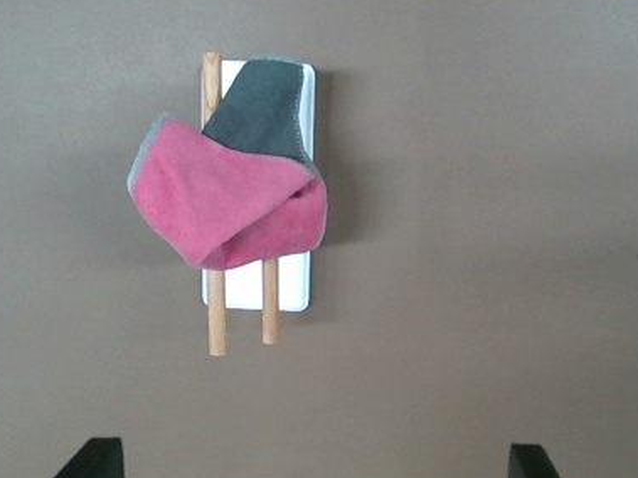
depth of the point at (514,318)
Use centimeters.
Somewhere near 65.0 cm.

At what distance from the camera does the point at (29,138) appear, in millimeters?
643 mm.

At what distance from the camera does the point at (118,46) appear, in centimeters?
Its depth is about 62.0 cm.

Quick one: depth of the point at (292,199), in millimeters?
About 498 mm.

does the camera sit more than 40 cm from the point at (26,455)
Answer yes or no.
Yes.

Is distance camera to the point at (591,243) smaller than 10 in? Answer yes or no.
No.

